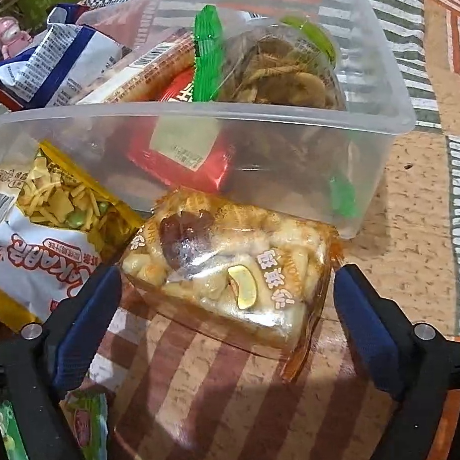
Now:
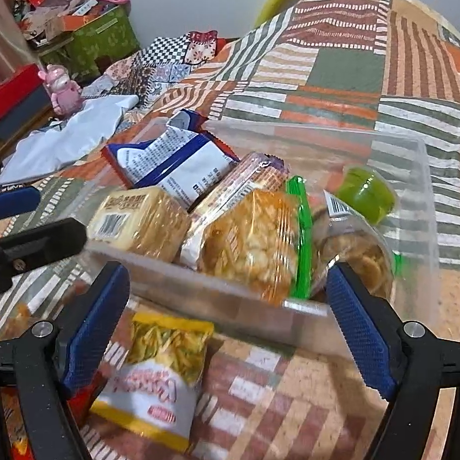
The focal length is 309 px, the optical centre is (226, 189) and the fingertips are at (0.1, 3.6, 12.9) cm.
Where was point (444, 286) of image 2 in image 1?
[415, 148]
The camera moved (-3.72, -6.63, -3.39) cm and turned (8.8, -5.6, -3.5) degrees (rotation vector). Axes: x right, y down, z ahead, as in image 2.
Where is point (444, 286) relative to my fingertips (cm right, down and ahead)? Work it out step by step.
In image 1: (415, 148)
Lens distortion: too large to triangulate
Depth by eye ≈ 17.8 cm
Right of the camera ≈ 16.2 cm
Down from the camera ≈ 7.1 cm
Offset = (right, down, depth) - fingertips = (16.2, 7.1, 17.8) - (0.1, 3.6, 12.9) = (16.1, 3.5, 4.9) cm
Between the fingers? no
